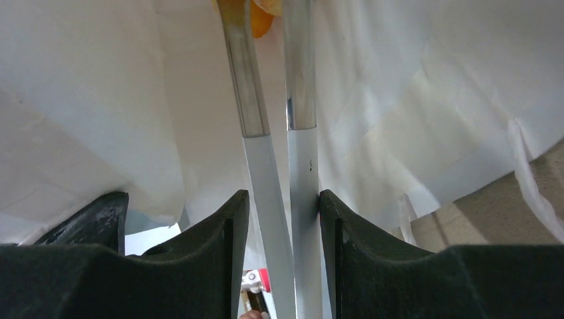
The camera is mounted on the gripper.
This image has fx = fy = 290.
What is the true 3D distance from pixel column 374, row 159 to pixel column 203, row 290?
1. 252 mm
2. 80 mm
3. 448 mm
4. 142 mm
4

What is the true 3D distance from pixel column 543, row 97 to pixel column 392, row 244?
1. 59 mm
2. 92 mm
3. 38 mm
1

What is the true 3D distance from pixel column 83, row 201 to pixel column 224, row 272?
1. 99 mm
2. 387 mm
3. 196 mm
1

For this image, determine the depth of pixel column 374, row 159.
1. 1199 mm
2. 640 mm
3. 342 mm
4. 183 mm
4

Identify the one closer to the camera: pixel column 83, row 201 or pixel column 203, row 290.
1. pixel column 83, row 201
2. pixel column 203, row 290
2

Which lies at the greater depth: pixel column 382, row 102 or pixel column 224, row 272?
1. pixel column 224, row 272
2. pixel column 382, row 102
2

